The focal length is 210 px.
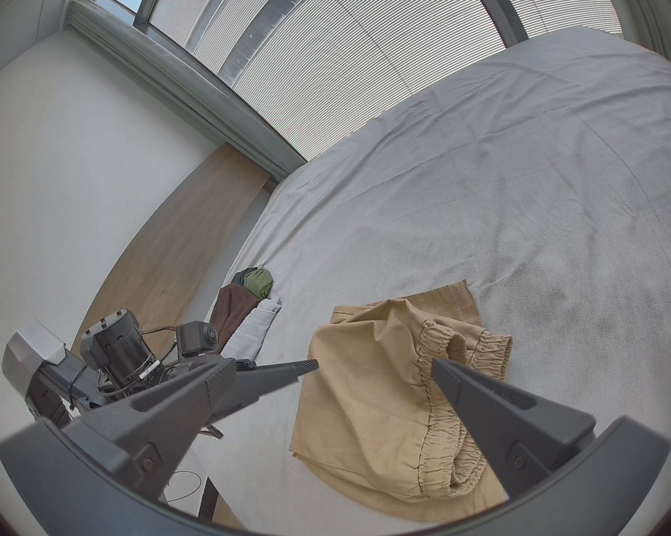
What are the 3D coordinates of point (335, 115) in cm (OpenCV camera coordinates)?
(0.5, -85.3, 101.2)

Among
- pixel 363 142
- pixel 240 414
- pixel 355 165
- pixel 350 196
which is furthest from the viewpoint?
pixel 363 142

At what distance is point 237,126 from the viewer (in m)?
1.024

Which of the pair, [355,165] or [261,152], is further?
[261,152]

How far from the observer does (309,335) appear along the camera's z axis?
14.88 inches

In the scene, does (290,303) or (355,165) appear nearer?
(290,303)

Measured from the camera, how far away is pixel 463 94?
451mm

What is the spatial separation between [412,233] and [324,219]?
1.017ft

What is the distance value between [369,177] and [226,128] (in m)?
1.096

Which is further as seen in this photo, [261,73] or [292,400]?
[261,73]

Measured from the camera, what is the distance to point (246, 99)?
3.269ft

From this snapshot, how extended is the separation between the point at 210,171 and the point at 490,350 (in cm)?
141.4

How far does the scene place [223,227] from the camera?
1061 mm

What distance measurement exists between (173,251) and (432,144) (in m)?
1.119

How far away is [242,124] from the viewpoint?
1.014 metres

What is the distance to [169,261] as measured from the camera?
0.834 m

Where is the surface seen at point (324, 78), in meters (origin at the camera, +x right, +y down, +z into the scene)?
(-0.056, -0.975, 0.845)

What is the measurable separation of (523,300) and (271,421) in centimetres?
41.0

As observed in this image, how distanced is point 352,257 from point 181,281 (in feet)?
2.908

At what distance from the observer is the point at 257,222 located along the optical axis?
44.95 inches

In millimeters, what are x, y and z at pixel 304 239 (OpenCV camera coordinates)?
(-91, -83, 604)

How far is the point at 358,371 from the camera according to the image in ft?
0.732

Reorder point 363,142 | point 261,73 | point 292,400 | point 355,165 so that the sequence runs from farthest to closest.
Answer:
point 261,73
point 363,142
point 355,165
point 292,400
